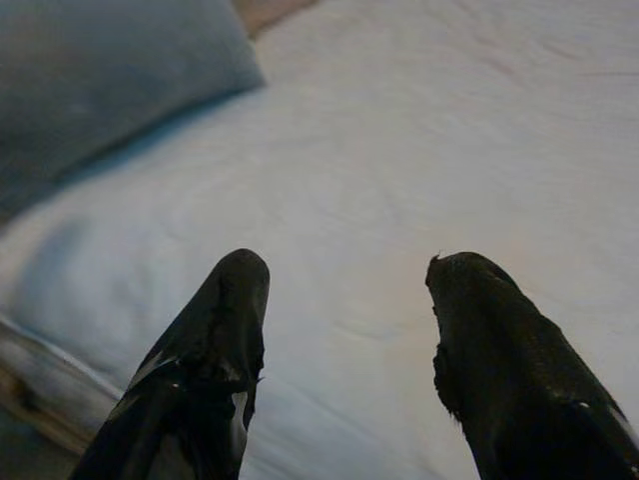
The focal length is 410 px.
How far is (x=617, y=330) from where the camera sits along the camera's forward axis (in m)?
0.290

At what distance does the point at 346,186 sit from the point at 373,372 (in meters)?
0.199

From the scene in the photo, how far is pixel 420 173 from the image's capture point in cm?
43.3

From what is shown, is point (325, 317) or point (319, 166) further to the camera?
point (319, 166)

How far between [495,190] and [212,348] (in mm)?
400

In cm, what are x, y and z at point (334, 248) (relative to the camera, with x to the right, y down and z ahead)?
(1.5, 1.0, 35.5)

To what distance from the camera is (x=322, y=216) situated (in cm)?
38.5

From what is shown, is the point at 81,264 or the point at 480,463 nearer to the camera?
the point at 480,463

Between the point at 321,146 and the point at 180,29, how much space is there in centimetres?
20.6

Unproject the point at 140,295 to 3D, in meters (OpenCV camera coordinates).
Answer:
(-0.150, 0.049, 0.345)

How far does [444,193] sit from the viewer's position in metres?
0.406

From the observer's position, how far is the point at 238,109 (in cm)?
55.6

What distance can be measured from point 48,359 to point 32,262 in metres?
0.093

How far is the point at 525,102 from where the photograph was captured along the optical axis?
0.546 meters

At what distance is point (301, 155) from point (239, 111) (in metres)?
0.145

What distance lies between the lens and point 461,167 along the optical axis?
43.9cm

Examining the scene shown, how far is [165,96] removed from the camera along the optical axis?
47.1 cm

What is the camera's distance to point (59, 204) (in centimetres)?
42.1

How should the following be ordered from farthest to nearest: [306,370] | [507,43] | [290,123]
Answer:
[507,43], [290,123], [306,370]

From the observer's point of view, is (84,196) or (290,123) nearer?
(84,196)

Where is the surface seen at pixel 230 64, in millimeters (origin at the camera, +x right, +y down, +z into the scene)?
(-113, -224, 529)

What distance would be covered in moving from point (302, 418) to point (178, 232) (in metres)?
0.201

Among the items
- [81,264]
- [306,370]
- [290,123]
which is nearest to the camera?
[306,370]
